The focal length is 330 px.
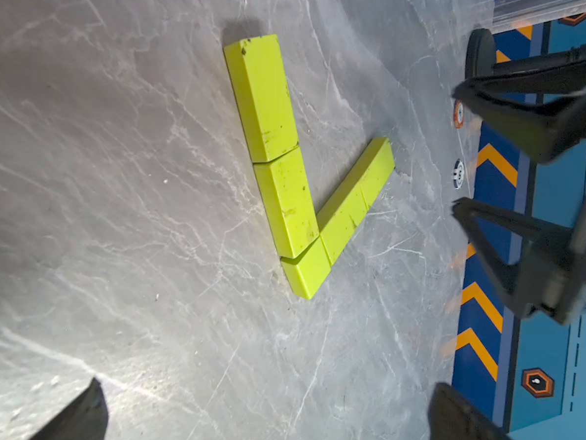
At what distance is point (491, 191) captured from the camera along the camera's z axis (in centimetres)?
64.3

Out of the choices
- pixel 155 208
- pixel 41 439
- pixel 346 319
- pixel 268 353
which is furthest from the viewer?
pixel 346 319

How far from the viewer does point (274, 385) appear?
232 mm

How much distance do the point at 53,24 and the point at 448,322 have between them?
0.595 m

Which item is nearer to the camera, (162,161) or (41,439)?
(41,439)

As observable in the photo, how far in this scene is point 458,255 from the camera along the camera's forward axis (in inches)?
22.13

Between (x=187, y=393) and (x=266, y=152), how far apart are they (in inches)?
5.14

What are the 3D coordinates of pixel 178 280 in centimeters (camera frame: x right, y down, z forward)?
(-5.9, 2.9, 16.5)

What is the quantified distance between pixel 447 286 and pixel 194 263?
0.466m

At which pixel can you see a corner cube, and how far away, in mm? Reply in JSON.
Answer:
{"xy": [307, 267], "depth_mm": 223}

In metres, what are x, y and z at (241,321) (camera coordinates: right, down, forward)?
(-0.033, 0.058, 0.202)

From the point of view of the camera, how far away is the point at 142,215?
5.80 inches

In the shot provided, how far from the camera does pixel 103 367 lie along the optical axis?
140 millimetres

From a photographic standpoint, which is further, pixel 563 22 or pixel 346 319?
pixel 563 22

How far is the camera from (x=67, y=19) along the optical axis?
11.6 cm

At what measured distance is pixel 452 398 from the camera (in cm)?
9.2

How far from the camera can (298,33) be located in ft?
0.714

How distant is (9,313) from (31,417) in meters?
0.040
